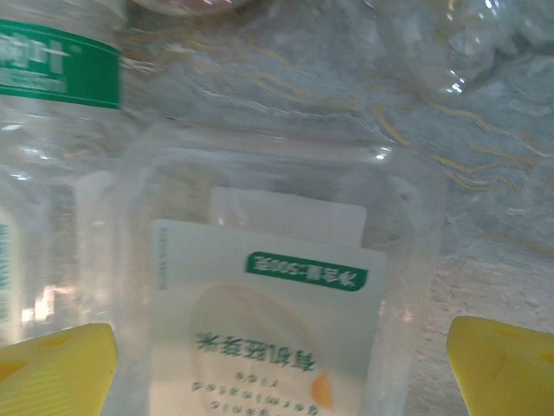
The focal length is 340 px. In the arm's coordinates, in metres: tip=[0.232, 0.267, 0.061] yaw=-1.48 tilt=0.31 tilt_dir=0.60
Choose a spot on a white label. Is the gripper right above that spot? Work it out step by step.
White label: at (281, 214)
Spot straight below the gripper: (298, 275)
Gap right in the picture ≈ -0.007 m
Gap up in the picture ≈ 0.026 m
Picture right, in the arm's axes = (cos(yaw), sin(yaw)) = (cos(-1.48), sin(-1.48)) = (0.091, -0.996)
Picture up, in the arm's axes = (-sin(yaw), cos(yaw)) = (0.996, 0.091)
Move = gap right × picture right + gap up × picture up = -0.007 × (0.091, -0.996) + 0.026 × (0.996, 0.091) = (0.025, 0.009) m
Target = tip + move = (0.232, 0.267) + (0.025, 0.009) = (0.257, 0.276) m
Distance to move = √(0.025² + 0.009²) = 0.027 m
Lined up (within 0.02 m)? 0.027 ≥ 0.02, so no
